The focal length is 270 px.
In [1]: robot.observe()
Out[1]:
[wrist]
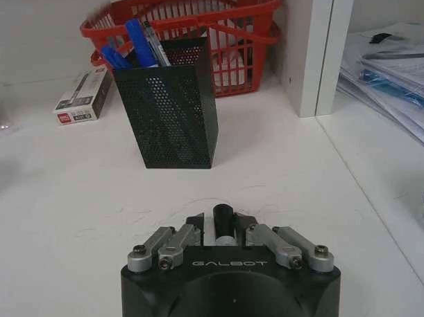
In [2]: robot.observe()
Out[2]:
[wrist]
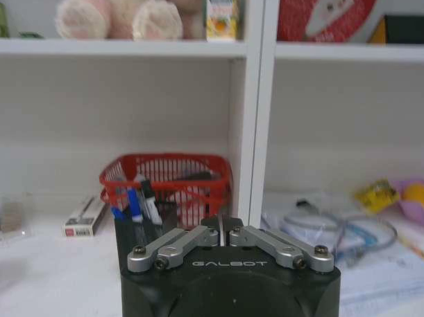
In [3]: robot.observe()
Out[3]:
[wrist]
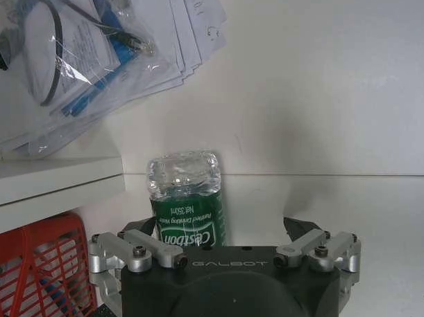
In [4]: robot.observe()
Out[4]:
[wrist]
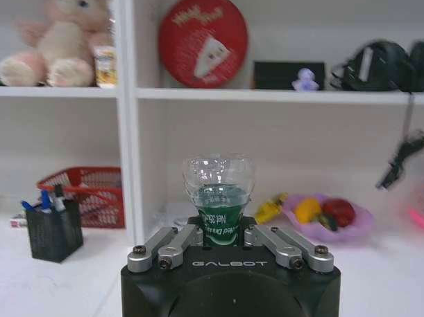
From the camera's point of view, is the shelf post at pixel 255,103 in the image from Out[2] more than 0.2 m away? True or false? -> true
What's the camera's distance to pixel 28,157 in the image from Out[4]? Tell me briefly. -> 0.810 m.
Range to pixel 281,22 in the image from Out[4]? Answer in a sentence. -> That's 0.677 m.
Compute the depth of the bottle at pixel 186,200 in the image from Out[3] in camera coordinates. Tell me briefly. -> Roughly 0.204 m from the viewpoint.
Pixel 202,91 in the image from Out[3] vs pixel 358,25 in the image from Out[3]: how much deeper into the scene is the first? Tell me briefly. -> 0.051 m behind.
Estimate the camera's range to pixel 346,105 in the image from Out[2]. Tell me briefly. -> Estimated at 0.627 m.
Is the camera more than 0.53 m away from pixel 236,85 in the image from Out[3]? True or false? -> false
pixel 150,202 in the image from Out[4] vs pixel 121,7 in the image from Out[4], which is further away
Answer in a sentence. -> Pixel 150,202 in the image from Out[4] is further away.
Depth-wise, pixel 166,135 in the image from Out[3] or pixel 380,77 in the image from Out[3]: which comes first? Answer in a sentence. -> The closer one is pixel 380,77 in the image from Out[3].
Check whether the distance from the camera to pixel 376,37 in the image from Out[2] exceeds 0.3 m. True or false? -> true
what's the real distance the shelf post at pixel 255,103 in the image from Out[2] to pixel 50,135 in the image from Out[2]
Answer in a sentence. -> It comes to 0.504 m.
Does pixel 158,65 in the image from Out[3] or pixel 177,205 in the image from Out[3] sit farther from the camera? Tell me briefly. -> Farther: pixel 158,65 in the image from Out[3]
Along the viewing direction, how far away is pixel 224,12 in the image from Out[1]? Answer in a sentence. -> That's 0.300 m.
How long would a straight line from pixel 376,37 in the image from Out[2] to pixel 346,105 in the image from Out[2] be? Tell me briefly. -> 0.154 m
